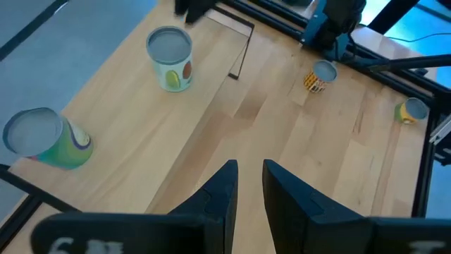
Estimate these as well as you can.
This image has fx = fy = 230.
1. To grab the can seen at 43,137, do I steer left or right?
Left.
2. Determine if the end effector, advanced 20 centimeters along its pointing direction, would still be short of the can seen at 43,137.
No.
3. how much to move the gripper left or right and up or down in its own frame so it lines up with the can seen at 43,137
Left by 22.3 centimeters / down by 4.3 centimeters.
